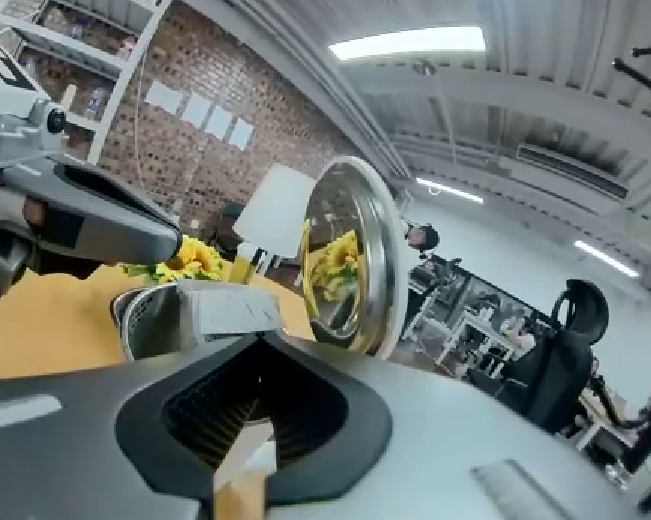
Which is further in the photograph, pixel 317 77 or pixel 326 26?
pixel 317 77

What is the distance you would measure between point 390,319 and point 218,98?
2.45m

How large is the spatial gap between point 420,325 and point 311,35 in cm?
470.5

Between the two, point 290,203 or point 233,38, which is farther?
point 233,38

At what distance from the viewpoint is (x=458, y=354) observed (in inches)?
145.50

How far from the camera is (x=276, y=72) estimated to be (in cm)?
197.5

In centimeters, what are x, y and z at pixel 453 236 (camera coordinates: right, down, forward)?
(251.5, -40.5, 437.3)

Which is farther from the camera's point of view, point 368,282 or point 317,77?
point 317,77

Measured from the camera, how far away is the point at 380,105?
9.877ft

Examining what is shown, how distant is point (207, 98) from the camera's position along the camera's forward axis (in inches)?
63.15

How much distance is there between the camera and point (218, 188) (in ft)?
7.16

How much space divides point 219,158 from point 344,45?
158.3 cm

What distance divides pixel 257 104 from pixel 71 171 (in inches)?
101.11

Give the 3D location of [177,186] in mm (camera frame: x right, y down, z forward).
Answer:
(-1426, -705, 1831)

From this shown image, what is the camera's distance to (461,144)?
2978 millimetres

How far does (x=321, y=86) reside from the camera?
97.81 inches

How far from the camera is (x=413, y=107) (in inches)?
107.61
